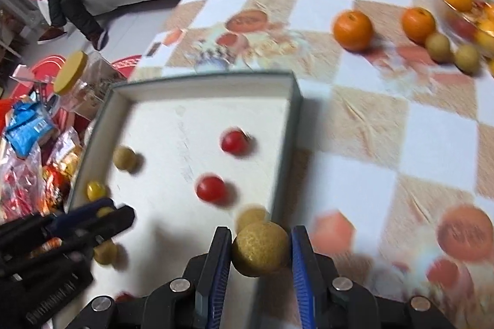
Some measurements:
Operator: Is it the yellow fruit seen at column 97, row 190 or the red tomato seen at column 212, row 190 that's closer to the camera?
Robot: The red tomato.
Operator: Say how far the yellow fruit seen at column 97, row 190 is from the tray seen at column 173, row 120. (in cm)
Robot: Around 10.9 centimetres.
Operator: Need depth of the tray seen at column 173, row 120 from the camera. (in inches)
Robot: Around 9.8 inches.
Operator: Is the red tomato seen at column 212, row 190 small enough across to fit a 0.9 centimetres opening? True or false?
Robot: False.
